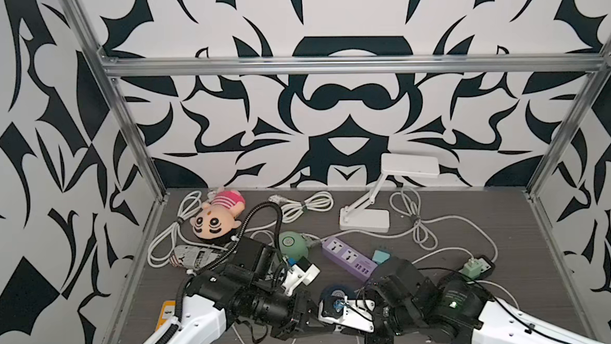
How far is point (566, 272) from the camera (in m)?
1.10
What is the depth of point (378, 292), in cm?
59.6
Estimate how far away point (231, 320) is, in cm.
56.1
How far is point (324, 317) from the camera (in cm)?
63.4
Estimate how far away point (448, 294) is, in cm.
54.7
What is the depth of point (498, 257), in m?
1.06
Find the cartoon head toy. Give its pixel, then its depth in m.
(221, 210), 1.068 m
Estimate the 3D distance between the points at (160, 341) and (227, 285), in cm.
12.4
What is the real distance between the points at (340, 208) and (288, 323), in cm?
55.7
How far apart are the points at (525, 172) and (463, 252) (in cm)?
48.0
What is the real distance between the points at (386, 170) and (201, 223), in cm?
49.6
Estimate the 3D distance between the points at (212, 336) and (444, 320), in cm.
31.4
